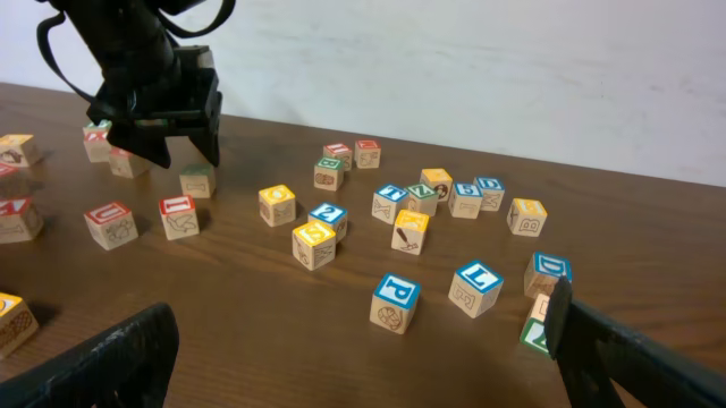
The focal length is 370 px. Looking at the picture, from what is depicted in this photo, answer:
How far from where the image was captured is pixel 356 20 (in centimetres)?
53.7

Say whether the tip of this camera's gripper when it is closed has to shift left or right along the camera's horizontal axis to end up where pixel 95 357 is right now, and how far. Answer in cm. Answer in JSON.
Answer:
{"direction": "left", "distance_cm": 4.8}

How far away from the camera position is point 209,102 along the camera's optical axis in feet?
1.081

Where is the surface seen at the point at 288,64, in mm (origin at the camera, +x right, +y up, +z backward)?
(-113, 221, -586)

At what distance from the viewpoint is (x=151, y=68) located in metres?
0.292

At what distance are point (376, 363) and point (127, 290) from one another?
0.213 metres

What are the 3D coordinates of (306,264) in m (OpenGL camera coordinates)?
(-0.049, -0.058, -0.342)

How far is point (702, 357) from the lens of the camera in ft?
0.976

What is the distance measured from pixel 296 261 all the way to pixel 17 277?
232 mm

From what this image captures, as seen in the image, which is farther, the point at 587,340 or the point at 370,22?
the point at 370,22

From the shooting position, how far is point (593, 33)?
49.4cm

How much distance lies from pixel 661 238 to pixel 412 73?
0.392 m

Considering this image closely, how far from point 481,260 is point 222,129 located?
17.52 inches

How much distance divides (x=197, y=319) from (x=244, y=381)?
68mm

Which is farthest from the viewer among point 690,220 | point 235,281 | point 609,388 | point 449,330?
point 690,220

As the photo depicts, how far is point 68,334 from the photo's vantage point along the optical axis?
0.266 m

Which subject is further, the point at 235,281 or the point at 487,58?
the point at 487,58

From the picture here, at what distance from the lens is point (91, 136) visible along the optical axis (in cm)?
46.8

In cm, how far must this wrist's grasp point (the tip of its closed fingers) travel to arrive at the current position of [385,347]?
20.1

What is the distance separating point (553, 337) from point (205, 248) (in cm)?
32.7

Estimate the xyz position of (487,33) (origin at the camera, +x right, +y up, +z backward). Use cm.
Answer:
(18.0, 23.9, -51.6)

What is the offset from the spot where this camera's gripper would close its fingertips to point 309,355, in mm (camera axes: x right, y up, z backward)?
(-37, -77, -174)

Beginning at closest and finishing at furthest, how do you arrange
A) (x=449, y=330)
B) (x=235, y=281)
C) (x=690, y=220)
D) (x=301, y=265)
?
(x=449, y=330), (x=235, y=281), (x=301, y=265), (x=690, y=220)

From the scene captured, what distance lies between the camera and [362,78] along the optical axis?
57.8cm

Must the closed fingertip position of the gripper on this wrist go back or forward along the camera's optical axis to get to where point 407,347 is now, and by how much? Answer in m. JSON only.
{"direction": "forward", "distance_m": 0.187}

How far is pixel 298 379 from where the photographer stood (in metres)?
0.254

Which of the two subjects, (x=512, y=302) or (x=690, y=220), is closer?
(x=512, y=302)
